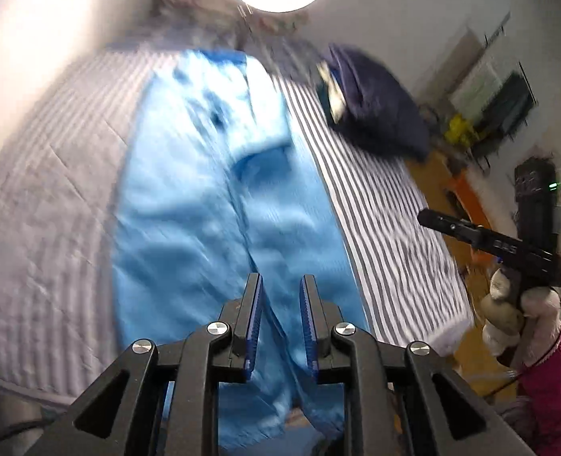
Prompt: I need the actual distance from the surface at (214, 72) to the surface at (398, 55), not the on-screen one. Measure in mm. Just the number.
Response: 1687

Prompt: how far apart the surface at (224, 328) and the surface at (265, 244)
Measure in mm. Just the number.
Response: 241

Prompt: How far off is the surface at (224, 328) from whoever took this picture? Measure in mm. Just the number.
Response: 80

